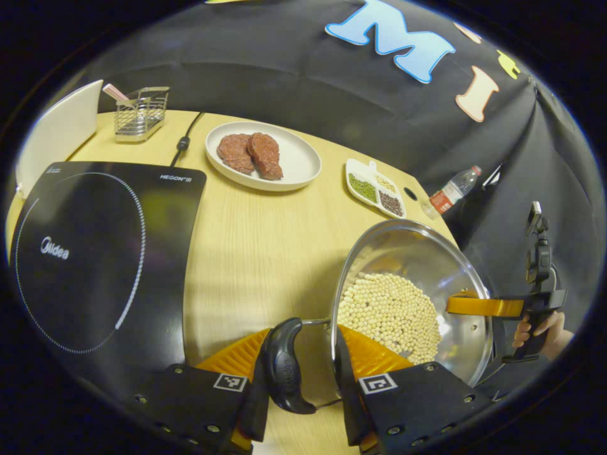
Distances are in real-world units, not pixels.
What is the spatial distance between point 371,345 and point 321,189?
30.6 centimetres

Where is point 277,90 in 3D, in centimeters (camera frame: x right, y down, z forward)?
(-6.8, -39.9, 40.3)

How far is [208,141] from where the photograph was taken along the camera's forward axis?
0.275 meters

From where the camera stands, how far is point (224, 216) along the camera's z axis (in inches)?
9.26

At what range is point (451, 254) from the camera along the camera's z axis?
0.235 m

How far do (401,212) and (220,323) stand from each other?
43.2 cm

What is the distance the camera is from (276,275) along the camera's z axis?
0.709 ft

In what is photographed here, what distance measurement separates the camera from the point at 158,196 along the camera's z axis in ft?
0.515

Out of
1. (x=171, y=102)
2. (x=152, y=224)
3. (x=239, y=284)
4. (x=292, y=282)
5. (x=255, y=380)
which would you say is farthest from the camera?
(x=171, y=102)

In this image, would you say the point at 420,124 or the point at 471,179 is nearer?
the point at 471,179

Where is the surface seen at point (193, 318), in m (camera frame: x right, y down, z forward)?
(-0.100, 0.093, 0.146)

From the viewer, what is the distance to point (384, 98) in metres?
0.449

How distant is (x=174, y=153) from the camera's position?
26.6 cm

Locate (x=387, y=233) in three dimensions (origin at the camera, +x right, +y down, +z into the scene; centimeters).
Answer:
(9.3, 0.7, 21.0)

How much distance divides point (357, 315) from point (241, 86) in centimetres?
57.9

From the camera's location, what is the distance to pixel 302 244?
0.261 meters

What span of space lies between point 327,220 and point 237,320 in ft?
0.690

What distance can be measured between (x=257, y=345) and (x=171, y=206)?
152mm

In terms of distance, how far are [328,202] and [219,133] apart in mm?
248

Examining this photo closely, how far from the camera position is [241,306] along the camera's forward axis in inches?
6.94

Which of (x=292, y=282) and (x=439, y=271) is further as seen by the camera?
(x=439, y=271)

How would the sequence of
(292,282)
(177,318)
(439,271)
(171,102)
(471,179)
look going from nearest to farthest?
(177,318)
(292,282)
(439,271)
(171,102)
(471,179)

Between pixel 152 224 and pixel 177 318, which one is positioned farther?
pixel 152 224
